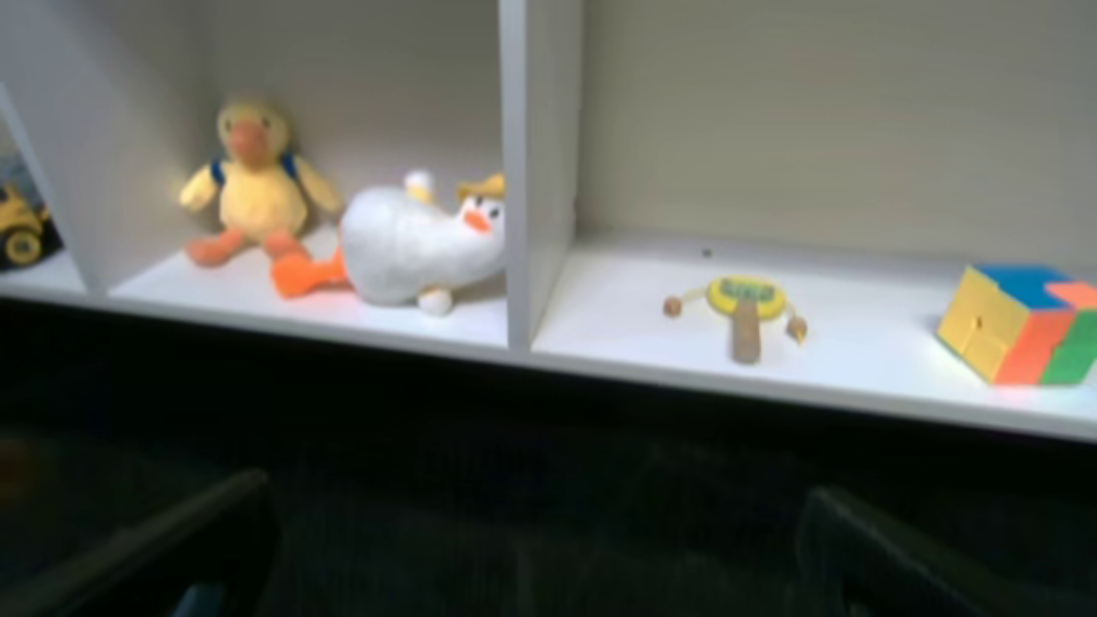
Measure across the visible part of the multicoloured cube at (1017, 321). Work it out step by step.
True size ≈ 6.9 cm
Edges: (1017, 266), (1017, 384)
Apparent size = 384 − 266 = 118 px
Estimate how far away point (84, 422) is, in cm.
41.1
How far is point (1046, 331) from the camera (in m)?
0.295
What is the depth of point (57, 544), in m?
0.325
